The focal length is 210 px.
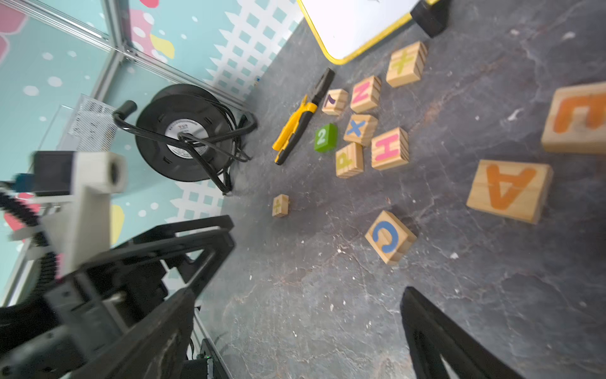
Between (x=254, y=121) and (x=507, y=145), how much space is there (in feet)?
1.883

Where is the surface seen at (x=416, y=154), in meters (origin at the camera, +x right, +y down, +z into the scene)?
(0.106, -0.025, 0.191)

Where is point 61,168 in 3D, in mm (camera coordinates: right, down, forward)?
(-177, -10, 158)

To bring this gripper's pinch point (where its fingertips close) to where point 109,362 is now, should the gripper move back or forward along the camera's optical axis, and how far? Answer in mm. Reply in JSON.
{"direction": "back", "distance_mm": 44}

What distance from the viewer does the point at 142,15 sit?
621 millimetres

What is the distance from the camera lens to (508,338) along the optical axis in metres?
0.119

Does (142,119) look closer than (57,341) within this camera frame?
No

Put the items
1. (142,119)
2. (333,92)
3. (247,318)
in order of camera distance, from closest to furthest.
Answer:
(333,92) → (247,318) → (142,119)

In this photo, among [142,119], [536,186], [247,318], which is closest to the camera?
[536,186]

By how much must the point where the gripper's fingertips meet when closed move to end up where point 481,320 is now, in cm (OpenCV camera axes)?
(11.2, 2.7, 3.4)

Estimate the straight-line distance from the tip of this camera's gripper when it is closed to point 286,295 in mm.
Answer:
227

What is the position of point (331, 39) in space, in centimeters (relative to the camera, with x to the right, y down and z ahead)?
(4.3, -17.2, 27.2)

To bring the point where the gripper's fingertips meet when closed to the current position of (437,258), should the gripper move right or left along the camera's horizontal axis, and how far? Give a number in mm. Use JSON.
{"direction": "right", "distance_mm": 103}

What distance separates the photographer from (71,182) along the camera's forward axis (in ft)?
0.520

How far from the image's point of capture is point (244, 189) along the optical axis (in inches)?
22.67

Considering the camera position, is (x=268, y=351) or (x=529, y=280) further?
(x=268, y=351)

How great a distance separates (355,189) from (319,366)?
178 mm

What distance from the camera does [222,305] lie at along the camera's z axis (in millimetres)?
503

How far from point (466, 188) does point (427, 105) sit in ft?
0.265

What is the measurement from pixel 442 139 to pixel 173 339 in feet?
0.690

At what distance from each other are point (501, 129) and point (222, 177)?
724 millimetres

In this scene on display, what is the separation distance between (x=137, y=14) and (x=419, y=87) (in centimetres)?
81.0

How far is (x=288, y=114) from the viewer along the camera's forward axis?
1.476 ft

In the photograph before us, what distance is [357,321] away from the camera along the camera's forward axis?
0.199 metres

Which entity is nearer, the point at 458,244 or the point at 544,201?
the point at 544,201

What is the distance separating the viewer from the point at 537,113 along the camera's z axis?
0.430 feet

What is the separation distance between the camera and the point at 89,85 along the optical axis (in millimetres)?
655
